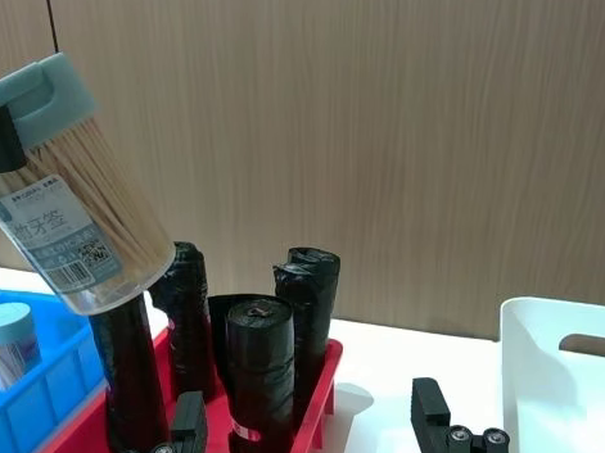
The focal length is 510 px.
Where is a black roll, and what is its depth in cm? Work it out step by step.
Location: (257, 324)
Endpoints: (229, 401), (292, 401)
Size in pixels = 292 − 229 = 63 px
Actual size ≈ 4.4 cm
Distance = focal length × actual size ÷ size in pixels = 510 × 4.4 ÷ 63 = 35.6 cm
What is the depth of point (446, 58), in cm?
50.4
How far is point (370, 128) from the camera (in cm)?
55.5
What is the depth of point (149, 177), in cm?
66.7
